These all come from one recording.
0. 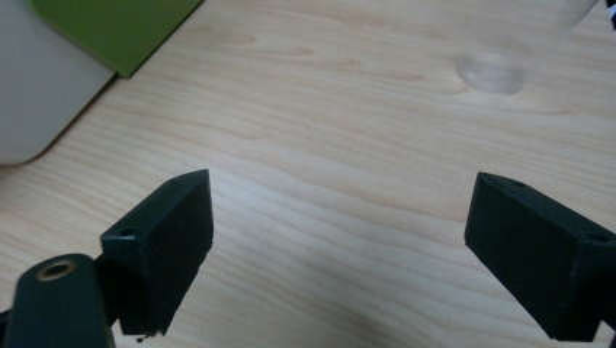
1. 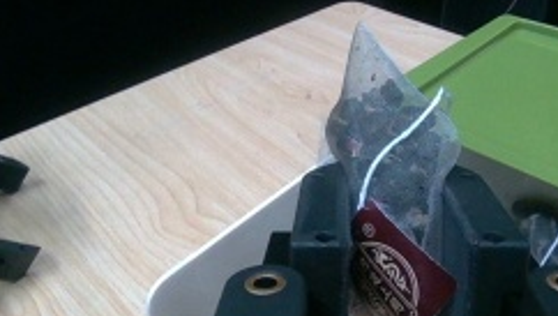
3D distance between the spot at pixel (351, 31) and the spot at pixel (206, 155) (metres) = 0.261
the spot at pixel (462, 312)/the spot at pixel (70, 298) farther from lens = spot at pixel (70, 298)
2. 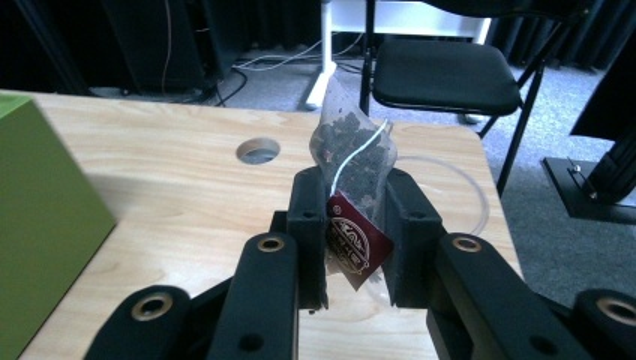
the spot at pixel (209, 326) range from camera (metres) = 0.063
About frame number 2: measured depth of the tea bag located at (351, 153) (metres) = 0.101
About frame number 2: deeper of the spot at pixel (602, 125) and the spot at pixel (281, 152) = spot at pixel (602, 125)
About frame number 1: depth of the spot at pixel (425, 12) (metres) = 1.511
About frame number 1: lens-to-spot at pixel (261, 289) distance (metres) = 0.069
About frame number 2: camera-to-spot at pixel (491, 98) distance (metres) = 0.777
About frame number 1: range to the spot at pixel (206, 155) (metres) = 0.405
